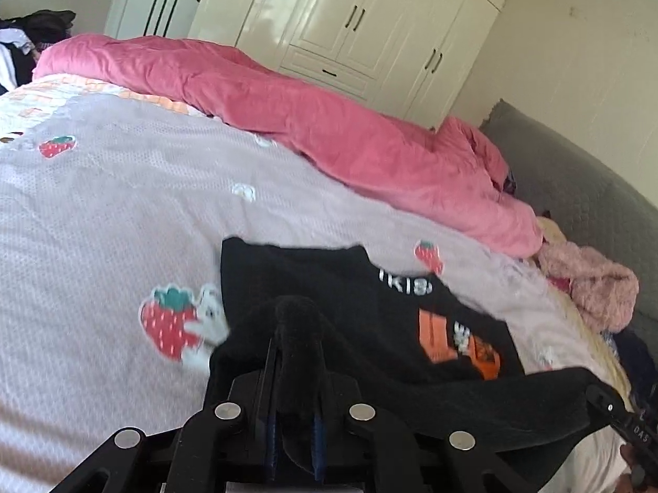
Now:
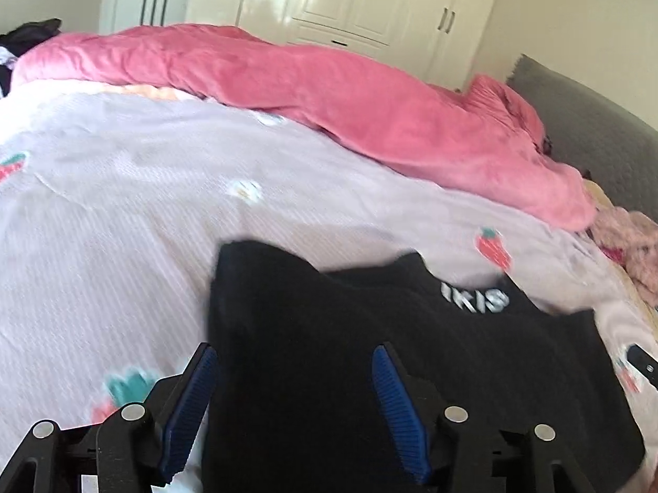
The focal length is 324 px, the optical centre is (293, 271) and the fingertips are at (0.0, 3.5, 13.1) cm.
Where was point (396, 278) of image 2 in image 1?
[344, 258]
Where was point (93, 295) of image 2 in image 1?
[144, 240]
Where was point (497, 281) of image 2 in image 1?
[426, 275]
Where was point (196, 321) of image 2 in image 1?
[213, 267]
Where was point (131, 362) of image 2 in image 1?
[170, 282]
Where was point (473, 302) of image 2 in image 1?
[402, 285]
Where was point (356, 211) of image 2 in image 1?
[322, 216]
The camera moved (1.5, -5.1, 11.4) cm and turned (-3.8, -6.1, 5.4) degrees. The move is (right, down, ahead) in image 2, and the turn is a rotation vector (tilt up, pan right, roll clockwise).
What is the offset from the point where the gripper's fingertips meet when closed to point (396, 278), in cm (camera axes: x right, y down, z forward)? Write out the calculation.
Same point in image 1: (344, 258)
Lens distortion: small
With the camera's turn undone = (344, 258) rotated by (3.8, 6.1, -5.4) degrees = (378, 229)
Parallax in y = 229 − 278 = -49 px
Pixels from centre = 229 − 271 = -42 px
Depth = (focal length × move down − pixels from centre × move ahead) / parallax = (324 × (-5.1) − (-42) × 11.4) / (-49) = (-1652.4 − (-478.8)) / (-49) = -1173.6 / (-49) = 24.0 cm
Right of the camera ≈ 7.9 cm
Down from the camera ≈ 0.5 cm
From the fingertips = (right, down, depth) − fingertips = (7.9, 0.5, 24.0) − (0.0, 3.5, 13.1) = (7.9, -3.0, 10.9) cm
Between the fingers? no
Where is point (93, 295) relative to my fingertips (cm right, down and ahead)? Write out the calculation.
Same point in image 1: (144, 240)
Lens distortion: too large to triangulate
Depth ≈ 17.8 cm
Right of the camera ≈ -12.7 cm
Down from the camera ≈ 1.5 cm
From the fingertips = (right, down, depth) − fingertips = (-12.7, 1.5, 17.8) − (0.0, 3.5, 13.1) = (-12.7, -2.0, 4.7) cm
Between the fingers? no
